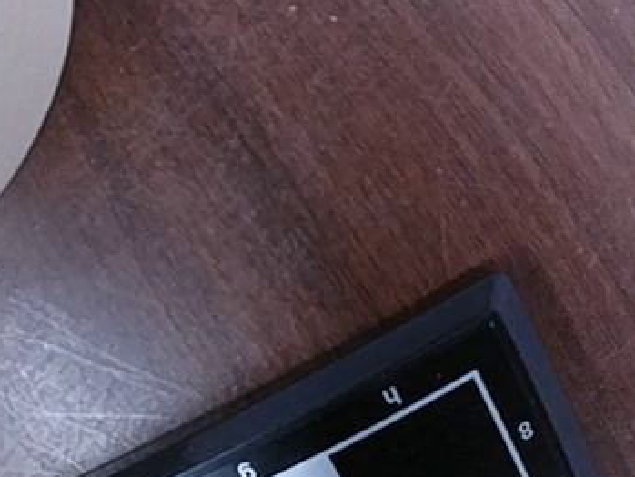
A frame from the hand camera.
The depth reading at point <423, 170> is 12.9 centimetres.
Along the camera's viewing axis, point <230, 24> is 13.0 centimetres out.
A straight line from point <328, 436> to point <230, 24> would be 8.9 centimetres long.
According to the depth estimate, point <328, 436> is 11.3 centimetres from the camera.
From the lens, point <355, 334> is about 12.9 centimetres away.
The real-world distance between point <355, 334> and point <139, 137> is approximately 6.3 centimetres.
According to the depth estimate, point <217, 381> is 13.0 centimetres from the camera.
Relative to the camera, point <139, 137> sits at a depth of 13.0 centimetres.
